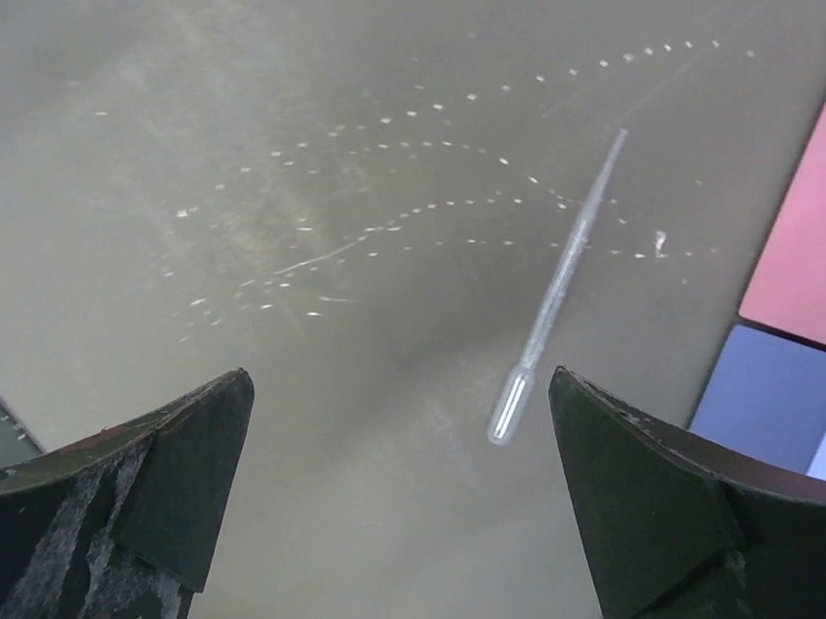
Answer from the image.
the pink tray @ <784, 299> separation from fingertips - 0.17 metres.
